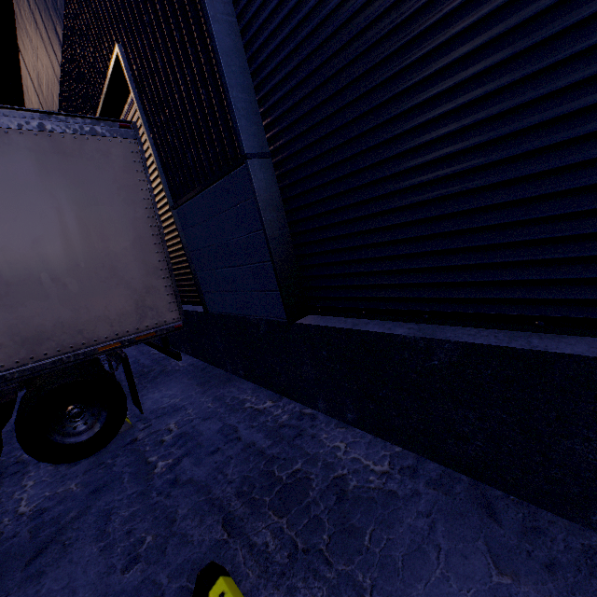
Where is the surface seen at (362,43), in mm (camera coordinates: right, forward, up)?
(382, 1783, 1524)

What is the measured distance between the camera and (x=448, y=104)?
1569mm

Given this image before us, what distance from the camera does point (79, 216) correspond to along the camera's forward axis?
3568mm

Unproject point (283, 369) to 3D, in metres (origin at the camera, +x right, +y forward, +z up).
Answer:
(-0.17, 3.35, -0.80)

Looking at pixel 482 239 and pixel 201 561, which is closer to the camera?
pixel 482 239

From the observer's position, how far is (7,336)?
125 inches

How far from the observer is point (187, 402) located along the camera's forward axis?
4617 mm

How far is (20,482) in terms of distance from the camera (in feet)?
11.3

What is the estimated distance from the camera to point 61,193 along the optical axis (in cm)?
346

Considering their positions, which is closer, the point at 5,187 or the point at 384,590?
the point at 384,590

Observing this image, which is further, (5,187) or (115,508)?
(5,187)

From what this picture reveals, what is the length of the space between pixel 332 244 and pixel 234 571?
2433 millimetres

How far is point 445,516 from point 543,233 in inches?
76.9

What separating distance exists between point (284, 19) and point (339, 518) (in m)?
3.64

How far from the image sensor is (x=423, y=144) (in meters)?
1.72

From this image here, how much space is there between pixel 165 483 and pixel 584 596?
314 centimetres

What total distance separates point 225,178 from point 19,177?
7.59 feet

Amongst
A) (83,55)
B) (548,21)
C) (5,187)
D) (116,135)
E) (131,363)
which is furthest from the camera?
(131,363)

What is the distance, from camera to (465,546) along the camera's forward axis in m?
1.88

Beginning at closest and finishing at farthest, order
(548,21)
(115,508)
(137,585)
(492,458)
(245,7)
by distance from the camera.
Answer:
(548,21) < (492,458) < (137,585) < (245,7) < (115,508)

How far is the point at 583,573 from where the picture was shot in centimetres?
163

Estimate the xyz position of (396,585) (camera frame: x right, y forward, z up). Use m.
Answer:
(0.58, 1.75, -1.68)

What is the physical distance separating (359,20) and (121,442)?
4.86 m
